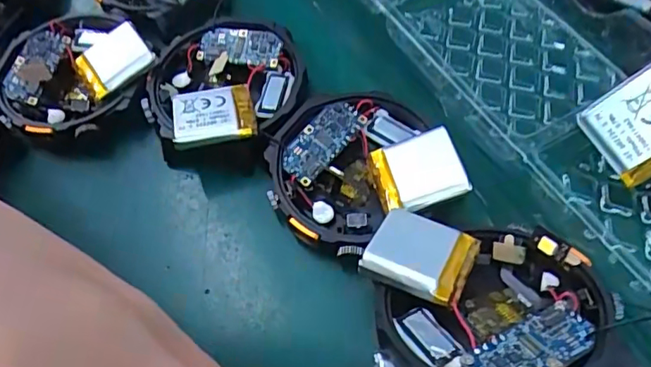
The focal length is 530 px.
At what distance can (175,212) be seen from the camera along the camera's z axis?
171 millimetres

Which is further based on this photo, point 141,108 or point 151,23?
point 151,23

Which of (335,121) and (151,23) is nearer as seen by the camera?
(335,121)

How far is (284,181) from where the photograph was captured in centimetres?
14.8

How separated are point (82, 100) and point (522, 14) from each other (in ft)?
0.48

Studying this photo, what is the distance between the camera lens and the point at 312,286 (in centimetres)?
17.2

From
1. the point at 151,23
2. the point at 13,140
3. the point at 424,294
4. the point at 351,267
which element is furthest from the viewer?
the point at 151,23

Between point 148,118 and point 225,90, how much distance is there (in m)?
0.03

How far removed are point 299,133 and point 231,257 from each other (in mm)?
52

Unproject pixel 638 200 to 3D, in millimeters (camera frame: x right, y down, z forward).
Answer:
(84, 4, 142)

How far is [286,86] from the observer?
165mm

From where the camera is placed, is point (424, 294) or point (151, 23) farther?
point (151, 23)

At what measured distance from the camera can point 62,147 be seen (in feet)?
0.55

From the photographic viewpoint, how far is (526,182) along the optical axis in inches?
5.60

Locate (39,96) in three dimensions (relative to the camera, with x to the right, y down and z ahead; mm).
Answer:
(-92, -28, 172)

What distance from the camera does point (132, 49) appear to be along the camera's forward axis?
0.17 metres

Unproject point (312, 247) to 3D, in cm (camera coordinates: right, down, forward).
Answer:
(-0.3, 1.7, 14.3)

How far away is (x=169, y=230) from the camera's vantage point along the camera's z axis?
17.6cm

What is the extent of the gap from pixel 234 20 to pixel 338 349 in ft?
0.39

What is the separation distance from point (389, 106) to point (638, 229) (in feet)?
0.24

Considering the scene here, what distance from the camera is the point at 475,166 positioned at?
150 millimetres

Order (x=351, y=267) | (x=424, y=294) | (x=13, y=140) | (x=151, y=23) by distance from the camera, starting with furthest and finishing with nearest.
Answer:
(x=151, y=23) → (x=13, y=140) → (x=351, y=267) → (x=424, y=294)

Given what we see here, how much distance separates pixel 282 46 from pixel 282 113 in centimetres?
2.6
